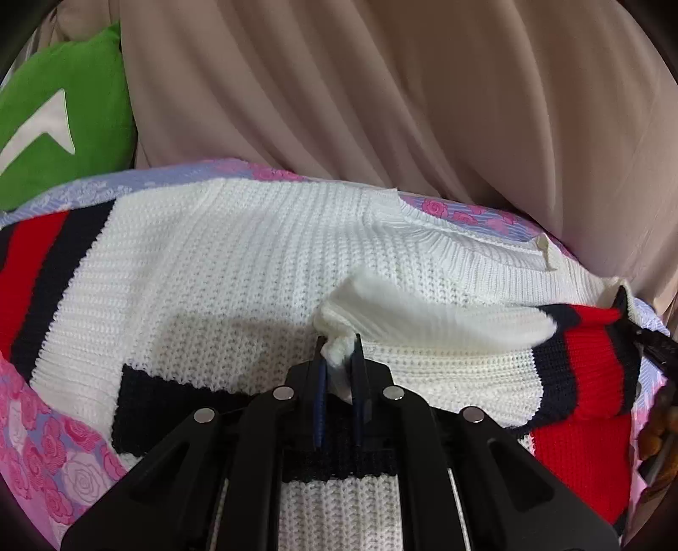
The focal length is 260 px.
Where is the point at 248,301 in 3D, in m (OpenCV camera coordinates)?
(-0.042, 0.012, 0.119)

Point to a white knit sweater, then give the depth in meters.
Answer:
[220,263], 0.127 meters

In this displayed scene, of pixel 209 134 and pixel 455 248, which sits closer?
pixel 455 248

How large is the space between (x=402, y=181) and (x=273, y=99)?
17.5cm

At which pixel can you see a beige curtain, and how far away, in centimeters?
(382, 93), 20.3 centimeters

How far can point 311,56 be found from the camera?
7.11 inches

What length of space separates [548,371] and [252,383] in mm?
177

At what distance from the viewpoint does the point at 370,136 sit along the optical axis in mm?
249

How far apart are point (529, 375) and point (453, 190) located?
0.762 ft

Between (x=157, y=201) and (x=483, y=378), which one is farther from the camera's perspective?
(x=157, y=201)

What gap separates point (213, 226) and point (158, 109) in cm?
25.3

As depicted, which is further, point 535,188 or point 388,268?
point 535,188

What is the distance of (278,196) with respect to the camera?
16.7cm

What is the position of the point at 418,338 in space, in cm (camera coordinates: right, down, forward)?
(4.0, 3.1, 12.3)

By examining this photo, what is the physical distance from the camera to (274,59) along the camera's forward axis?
187mm

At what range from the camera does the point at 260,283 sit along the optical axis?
0.411 ft

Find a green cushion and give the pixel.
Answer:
(64,119)

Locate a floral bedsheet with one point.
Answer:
[38,428]

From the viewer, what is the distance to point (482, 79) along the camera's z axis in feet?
0.490

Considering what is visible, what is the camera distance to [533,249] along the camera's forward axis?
0.690 ft

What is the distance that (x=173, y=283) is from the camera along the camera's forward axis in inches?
4.55
